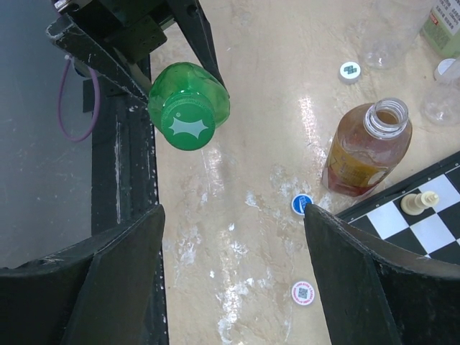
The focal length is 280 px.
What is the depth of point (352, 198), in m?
0.377
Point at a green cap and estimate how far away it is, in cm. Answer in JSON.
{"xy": [187, 114], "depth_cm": 14.7}
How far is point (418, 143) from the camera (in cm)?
37.7
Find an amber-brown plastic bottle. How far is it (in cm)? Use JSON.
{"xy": [371, 141], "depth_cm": 23.6}
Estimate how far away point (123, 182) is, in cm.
44.7
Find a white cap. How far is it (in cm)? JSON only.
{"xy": [350, 70], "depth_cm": 40.9}
